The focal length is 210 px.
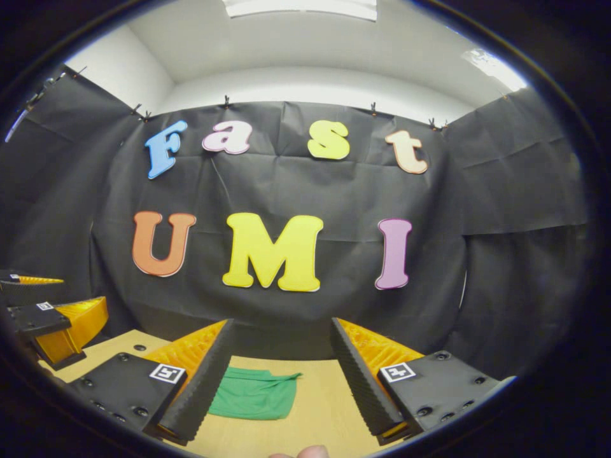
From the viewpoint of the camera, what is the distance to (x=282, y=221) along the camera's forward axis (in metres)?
0.761

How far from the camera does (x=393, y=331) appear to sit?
27.27 inches

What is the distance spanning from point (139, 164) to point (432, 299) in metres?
1.574

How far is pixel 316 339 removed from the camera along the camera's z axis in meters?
0.674

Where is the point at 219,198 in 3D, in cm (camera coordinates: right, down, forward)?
(-33.7, -14.2, 75.1)

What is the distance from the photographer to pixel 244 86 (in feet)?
3.388

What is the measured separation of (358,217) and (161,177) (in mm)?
885

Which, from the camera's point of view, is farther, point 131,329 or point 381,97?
point 381,97

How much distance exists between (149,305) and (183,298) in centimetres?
18.7

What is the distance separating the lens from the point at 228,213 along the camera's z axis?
0.741 metres

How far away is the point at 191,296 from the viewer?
0.647m

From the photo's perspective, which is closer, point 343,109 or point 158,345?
point 158,345

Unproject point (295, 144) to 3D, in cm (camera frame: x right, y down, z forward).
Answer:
(-3.5, -43.6, 85.9)

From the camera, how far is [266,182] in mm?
793

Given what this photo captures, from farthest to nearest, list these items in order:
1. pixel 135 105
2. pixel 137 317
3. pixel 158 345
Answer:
pixel 135 105 > pixel 137 317 > pixel 158 345

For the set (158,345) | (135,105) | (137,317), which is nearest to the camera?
(158,345)

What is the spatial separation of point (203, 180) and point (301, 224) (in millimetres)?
461

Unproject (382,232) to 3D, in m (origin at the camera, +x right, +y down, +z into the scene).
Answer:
(0.307, 0.014, 0.774)

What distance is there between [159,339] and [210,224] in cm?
62.7

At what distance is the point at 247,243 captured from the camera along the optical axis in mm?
722

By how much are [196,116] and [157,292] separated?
3.407 feet

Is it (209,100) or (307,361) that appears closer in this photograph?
(307,361)

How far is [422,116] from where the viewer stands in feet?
3.606
